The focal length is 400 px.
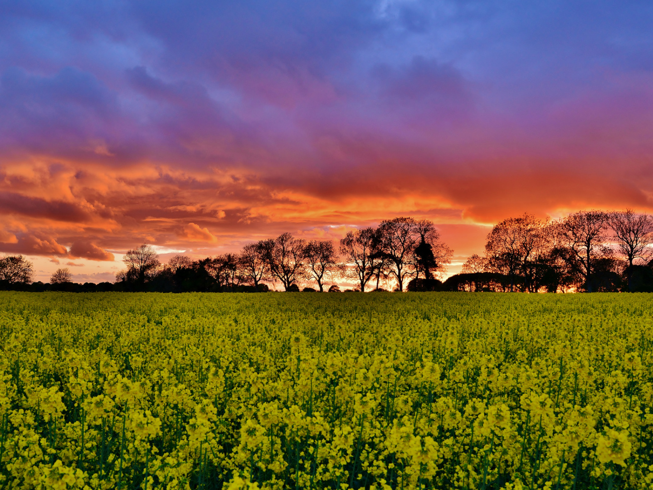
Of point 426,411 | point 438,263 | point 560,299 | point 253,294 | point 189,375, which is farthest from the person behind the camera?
point 438,263

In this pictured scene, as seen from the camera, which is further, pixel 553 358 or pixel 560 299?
pixel 560 299

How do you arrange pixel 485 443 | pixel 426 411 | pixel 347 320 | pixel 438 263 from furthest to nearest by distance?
pixel 438 263 → pixel 347 320 → pixel 426 411 → pixel 485 443

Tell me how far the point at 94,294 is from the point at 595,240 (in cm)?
6254

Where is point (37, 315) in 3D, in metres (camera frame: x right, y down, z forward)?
(-12.38, 3.02, 17.67)

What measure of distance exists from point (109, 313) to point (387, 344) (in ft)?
45.2

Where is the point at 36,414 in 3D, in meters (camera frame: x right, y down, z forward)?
(-4.19, 2.45, 5.96)

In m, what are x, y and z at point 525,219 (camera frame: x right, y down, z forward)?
(29.96, -3.73, 58.91)

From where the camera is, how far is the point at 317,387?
5.60 metres

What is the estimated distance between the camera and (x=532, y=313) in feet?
60.9

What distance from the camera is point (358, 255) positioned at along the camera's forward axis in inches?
2747

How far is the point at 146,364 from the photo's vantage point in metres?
8.86

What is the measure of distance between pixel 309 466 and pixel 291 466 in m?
0.53

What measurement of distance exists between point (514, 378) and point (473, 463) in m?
2.60

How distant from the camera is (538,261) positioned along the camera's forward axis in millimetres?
59107

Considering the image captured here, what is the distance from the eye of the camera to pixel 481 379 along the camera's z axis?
6.00 meters

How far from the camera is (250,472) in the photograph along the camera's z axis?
3973 mm

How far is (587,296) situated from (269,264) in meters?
56.2

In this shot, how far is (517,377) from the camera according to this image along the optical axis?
6381mm

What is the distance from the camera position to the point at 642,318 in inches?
592

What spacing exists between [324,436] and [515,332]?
934cm

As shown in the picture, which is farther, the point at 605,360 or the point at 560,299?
the point at 560,299

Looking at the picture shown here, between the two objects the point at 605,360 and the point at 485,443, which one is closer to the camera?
the point at 485,443
